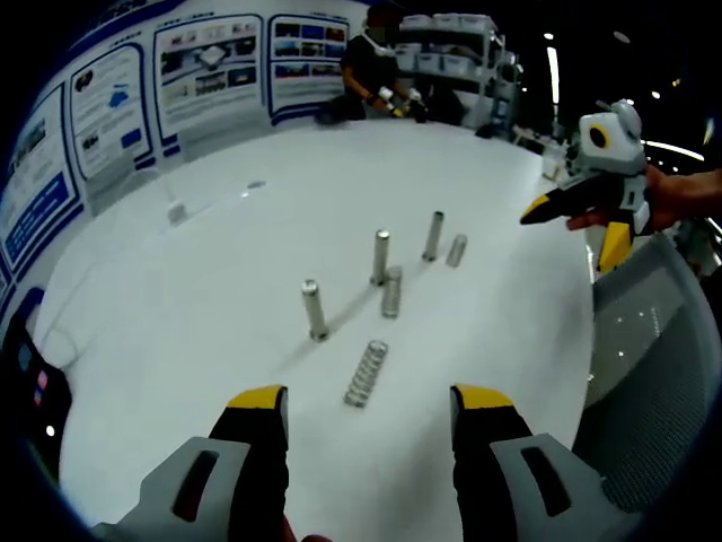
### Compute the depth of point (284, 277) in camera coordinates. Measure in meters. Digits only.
0.237

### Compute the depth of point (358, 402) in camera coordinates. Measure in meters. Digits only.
0.149

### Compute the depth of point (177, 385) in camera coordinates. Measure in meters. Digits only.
0.140

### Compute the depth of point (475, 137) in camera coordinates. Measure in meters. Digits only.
1.088

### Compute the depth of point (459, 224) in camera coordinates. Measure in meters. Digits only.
0.329

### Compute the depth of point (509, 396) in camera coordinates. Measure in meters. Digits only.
0.149

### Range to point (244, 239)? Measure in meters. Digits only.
0.284

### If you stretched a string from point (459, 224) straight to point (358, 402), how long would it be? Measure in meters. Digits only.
0.283

